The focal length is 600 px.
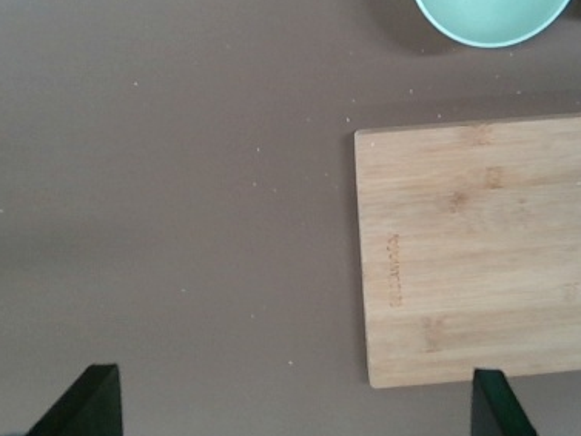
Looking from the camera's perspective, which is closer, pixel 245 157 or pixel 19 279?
pixel 245 157

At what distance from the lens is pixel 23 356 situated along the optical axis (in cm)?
56.2

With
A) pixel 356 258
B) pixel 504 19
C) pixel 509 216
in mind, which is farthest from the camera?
pixel 356 258

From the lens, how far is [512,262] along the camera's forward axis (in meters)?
0.498

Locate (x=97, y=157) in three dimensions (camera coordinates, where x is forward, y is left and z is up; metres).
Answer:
(0.489, 0.153, 0.049)

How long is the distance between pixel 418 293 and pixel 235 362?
178 millimetres

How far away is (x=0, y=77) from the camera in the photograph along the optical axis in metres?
0.467

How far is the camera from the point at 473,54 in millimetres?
447

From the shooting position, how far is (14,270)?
529mm

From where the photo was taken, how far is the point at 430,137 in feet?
1.507

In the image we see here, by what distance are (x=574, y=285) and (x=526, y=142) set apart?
141 millimetres

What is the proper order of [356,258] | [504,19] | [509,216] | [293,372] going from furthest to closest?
[293,372], [356,258], [509,216], [504,19]

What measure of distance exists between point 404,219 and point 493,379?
352mm

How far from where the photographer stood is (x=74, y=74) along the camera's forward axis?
46.4 centimetres

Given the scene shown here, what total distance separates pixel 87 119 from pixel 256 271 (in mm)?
186

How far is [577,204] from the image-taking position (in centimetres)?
47.6

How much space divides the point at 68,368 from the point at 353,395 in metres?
0.259

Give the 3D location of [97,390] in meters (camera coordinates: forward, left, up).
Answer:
(0.144, 0.044, -0.039)

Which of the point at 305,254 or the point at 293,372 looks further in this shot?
the point at 293,372

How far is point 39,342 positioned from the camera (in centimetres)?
55.6

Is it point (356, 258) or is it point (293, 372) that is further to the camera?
point (293, 372)

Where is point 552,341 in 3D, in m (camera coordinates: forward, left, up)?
(0.527, -0.236, -0.111)

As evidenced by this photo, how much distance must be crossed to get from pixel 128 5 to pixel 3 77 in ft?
0.372
